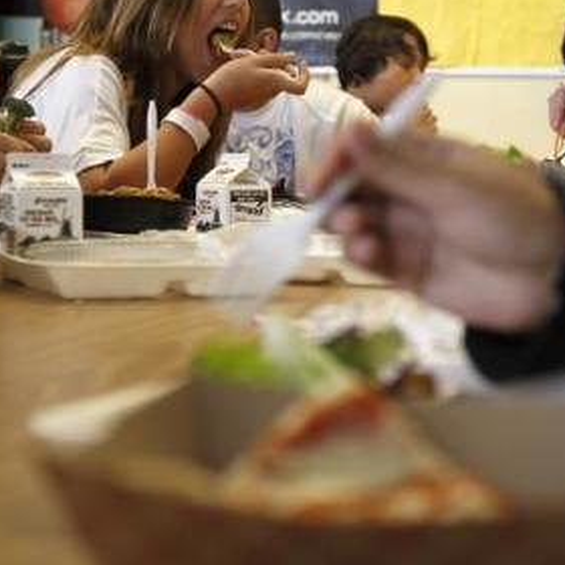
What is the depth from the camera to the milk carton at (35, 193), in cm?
163.4
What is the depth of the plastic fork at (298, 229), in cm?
80.4
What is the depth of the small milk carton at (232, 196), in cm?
189.7
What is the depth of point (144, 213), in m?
1.88
